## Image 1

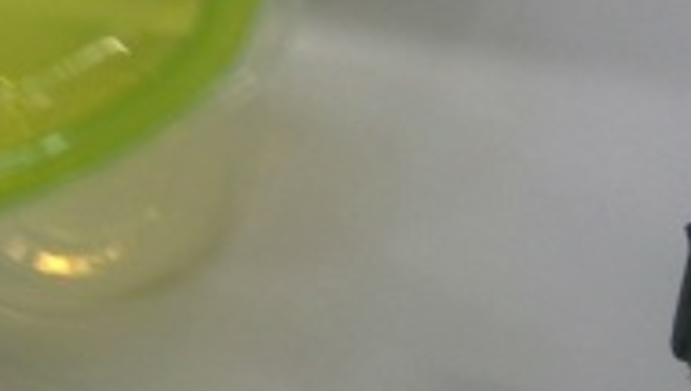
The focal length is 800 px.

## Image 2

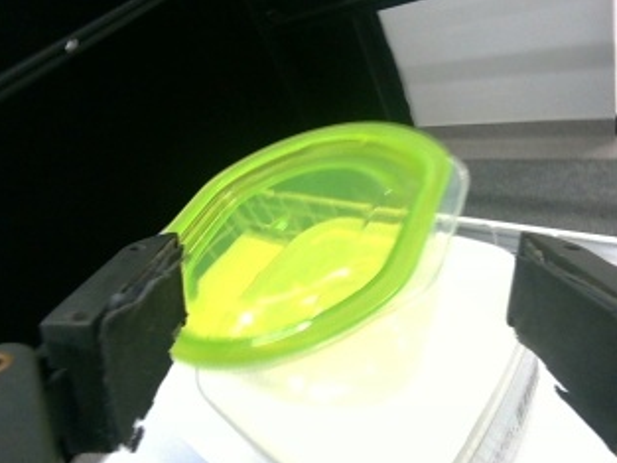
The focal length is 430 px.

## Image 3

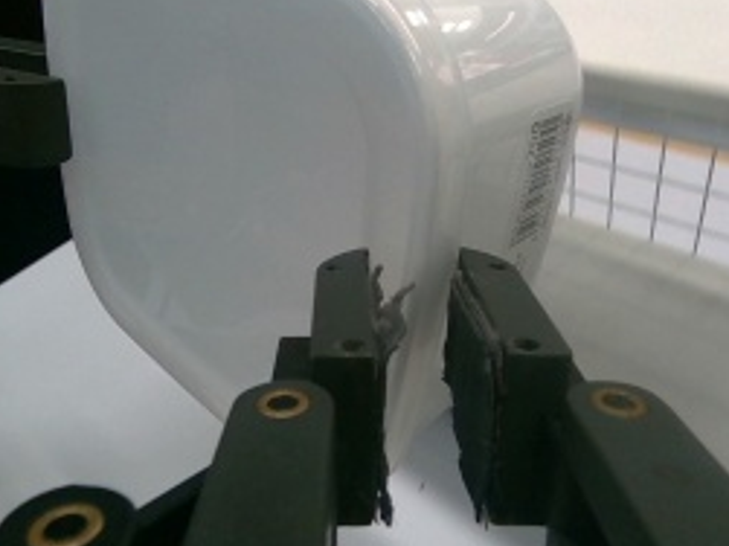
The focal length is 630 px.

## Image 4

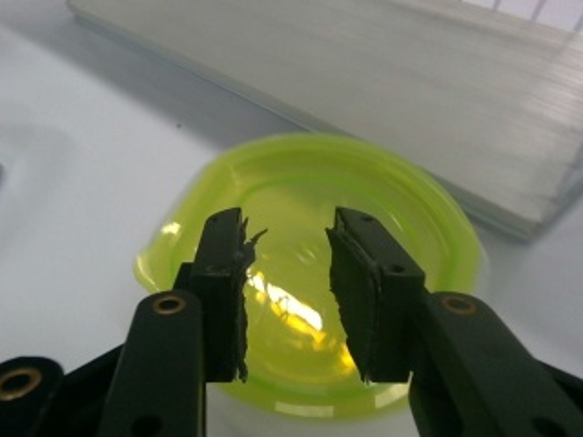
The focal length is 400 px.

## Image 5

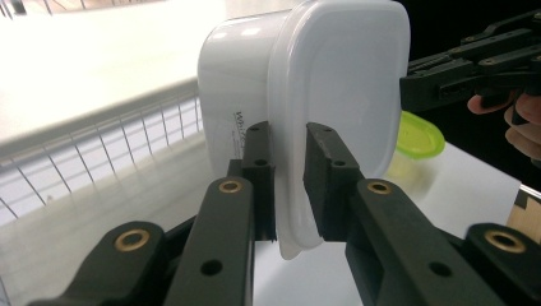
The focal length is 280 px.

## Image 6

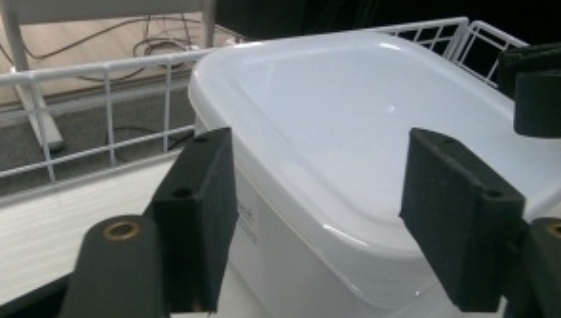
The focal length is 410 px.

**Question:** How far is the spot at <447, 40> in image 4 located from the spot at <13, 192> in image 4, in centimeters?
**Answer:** Best guess: 29.4 cm.

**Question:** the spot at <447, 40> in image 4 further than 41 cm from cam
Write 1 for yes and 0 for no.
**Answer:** 0

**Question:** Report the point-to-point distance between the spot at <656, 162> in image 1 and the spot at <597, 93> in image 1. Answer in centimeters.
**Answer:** Around 1.9 cm, point to point.

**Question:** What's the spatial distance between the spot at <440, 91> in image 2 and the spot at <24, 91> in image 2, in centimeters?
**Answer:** Estimated: 145.2 cm.

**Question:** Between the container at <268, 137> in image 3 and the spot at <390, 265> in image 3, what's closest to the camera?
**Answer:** The spot at <390, 265> in image 3 is closer.

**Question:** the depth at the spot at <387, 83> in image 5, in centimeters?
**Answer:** Somewhere near 18.4 cm.

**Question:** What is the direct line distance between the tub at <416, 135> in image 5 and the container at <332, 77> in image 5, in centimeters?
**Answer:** Around 30.3 cm, point to point.

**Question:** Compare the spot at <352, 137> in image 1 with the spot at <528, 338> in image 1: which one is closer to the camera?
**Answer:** The spot at <528, 338> in image 1 is closer to the camera.

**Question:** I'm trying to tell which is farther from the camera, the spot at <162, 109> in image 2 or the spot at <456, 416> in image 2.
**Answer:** Probably the spot at <162, 109> in image 2.

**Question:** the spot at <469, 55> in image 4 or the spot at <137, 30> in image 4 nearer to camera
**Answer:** The spot at <469, 55> in image 4.

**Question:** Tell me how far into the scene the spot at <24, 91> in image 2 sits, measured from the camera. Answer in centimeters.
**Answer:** 92.7 cm, roughly.

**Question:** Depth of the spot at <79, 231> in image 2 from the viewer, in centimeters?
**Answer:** Roughly 106.6 cm from the viewpoint.

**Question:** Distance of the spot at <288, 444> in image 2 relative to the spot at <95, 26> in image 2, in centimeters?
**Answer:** It's about 113.5 cm.

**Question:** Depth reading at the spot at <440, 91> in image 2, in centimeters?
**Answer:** Its depth is about 175.7 cm.

